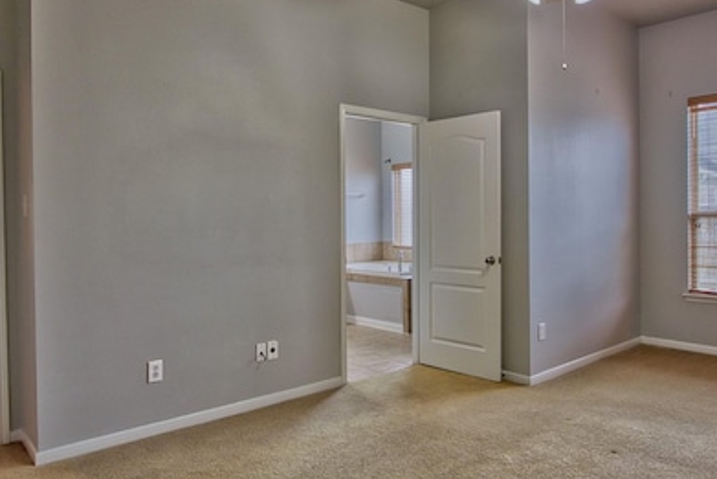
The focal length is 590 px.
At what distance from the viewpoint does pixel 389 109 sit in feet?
15.4

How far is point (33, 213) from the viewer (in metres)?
3.25

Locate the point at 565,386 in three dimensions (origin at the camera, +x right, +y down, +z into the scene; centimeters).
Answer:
(155, 109, 431)

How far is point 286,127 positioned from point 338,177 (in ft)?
1.76

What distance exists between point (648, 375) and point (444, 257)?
6.06ft

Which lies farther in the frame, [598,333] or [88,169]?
[598,333]

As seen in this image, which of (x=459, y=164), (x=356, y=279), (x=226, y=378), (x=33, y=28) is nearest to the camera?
(x=33, y=28)

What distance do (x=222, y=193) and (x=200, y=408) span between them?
134 centimetres

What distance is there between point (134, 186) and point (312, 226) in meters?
1.23

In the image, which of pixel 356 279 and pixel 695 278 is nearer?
pixel 695 278

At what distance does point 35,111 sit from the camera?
127 inches

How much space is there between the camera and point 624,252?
17.4ft

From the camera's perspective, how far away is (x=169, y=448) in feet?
11.2

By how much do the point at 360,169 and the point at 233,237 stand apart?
4.23m

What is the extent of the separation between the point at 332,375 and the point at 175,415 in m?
1.16

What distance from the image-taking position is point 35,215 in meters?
3.25

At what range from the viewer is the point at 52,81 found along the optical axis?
3266 millimetres

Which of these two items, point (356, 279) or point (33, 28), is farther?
point (356, 279)

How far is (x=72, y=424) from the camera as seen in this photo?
11.1 feet

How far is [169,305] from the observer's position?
12.1 feet

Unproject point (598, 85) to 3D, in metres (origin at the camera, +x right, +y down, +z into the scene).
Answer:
(2.10, -1.35, 4.95)

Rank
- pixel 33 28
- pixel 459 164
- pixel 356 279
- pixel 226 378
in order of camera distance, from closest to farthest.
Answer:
1. pixel 33 28
2. pixel 226 378
3. pixel 459 164
4. pixel 356 279

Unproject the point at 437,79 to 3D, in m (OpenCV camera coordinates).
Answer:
(0.68, -1.36, 4.95)
